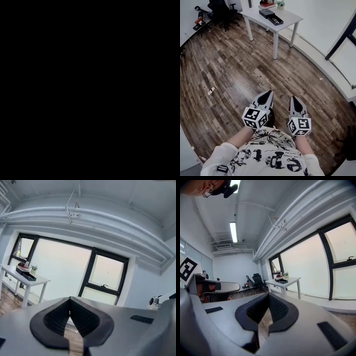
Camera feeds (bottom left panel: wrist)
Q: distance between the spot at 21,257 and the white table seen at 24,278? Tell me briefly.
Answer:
Just about 182 centimeters.
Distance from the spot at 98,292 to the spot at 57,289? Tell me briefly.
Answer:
Best guess: 99 centimeters.
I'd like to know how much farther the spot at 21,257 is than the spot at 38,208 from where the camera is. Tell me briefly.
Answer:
Roughly 86 centimeters farther from the camera.
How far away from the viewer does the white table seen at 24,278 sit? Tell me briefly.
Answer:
I'd estimate 69 centimeters.
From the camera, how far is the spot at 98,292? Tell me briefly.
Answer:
About 166 centimeters from the camera.
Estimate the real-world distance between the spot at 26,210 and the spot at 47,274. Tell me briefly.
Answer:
Roughly 167 centimeters.
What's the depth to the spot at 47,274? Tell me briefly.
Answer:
It's about 159 centimeters away.
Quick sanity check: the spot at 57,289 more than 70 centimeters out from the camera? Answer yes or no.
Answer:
yes
